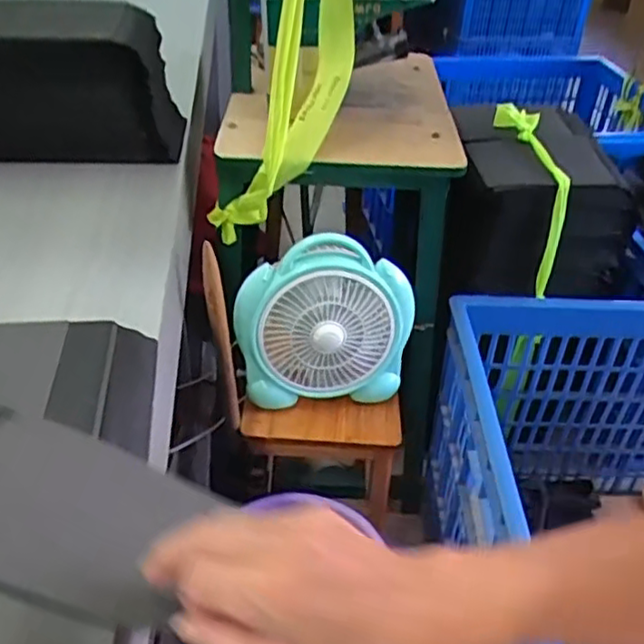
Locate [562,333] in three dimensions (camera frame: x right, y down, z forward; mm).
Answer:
(395, 19, 1116)

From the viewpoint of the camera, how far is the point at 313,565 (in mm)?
305

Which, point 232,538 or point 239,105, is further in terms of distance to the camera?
point 239,105

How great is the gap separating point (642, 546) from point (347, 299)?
55.3 centimetres

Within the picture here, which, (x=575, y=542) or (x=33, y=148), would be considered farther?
(x=33, y=148)

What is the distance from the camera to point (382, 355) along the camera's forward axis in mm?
943

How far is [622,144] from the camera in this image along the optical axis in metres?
1.593

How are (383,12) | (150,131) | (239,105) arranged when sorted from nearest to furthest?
(150,131) < (383,12) < (239,105)

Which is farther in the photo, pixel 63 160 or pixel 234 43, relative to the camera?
pixel 234 43

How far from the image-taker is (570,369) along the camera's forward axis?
45.94 inches

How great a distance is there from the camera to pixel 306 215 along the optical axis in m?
1.189

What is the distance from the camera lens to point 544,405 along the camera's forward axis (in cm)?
120.1

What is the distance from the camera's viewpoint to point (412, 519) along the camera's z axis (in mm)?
1353

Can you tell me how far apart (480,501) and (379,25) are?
0.689 meters

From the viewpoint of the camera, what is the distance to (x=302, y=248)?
88.5 centimetres

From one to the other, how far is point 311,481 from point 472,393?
487 mm

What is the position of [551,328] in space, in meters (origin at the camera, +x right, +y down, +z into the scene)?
(0.374, 0.011, 1.105)

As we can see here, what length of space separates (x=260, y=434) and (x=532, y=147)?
67.9cm

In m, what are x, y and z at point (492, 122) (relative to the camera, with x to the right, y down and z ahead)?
(0.302, -0.354, 1.207)

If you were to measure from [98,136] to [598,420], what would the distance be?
96.7 centimetres

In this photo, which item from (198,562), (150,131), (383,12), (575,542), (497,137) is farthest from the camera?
(497,137)

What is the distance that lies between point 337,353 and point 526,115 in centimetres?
55.8

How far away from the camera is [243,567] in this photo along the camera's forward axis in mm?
309
